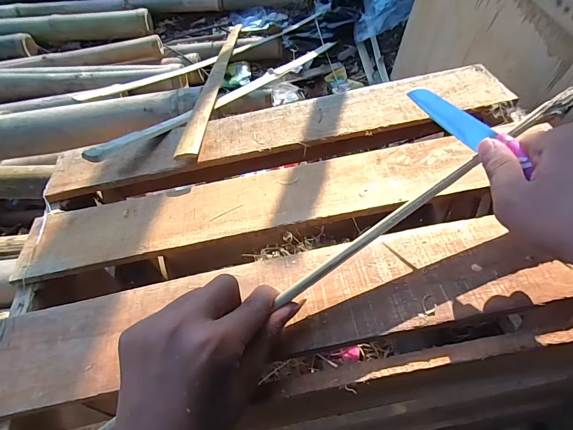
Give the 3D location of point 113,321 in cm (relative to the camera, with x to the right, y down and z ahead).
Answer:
(-14.7, 9.0, 30.0)

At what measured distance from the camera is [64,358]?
11.33 inches

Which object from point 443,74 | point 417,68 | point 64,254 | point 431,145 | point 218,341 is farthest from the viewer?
point 417,68

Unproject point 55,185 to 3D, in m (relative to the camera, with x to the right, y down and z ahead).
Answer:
(-0.282, -0.036, 0.433)

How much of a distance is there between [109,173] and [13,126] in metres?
0.294

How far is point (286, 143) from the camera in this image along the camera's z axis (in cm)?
43.3

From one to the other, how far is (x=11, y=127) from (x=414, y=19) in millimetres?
861

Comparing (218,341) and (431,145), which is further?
(431,145)

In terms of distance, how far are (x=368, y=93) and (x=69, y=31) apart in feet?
3.976

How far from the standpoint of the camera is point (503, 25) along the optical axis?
1.881 ft

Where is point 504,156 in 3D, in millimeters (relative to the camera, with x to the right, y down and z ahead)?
(155, -42, 258)

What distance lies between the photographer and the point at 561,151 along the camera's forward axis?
0.220 metres

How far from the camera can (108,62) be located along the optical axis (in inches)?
39.70

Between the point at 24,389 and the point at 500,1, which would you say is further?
the point at 500,1

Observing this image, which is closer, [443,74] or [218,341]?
[218,341]

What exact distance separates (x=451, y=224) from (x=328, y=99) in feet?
0.798

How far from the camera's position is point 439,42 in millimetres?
759

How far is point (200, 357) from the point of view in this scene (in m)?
0.193

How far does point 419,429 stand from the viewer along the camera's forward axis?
443 mm

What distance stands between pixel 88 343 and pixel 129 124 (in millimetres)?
396

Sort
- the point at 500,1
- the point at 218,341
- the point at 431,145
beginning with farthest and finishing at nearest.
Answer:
the point at 500,1 > the point at 431,145 > the point at 218,341

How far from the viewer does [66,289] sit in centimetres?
39.0

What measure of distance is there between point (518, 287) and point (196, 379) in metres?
0.247
